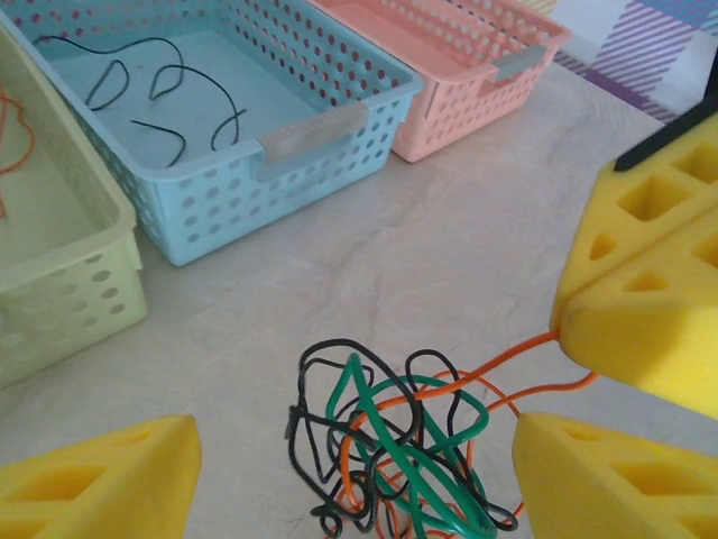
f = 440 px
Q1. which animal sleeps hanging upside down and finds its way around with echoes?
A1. that would be a bat.

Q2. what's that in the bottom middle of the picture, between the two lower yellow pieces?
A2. a tangle of colored cords

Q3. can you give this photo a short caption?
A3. a yellow gripper sorts tangled cords beside some pastel baskets.

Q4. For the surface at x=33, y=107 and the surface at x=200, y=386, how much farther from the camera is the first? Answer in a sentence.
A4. The surface at x=33, y=107 is farther by 6.0 cm.

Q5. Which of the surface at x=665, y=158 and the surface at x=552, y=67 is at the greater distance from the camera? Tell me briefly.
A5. The surface at x=552, y=67, I'd say.

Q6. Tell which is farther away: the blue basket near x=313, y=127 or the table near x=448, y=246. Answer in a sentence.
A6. It would be the table.

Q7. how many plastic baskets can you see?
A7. there are three baskets in view.

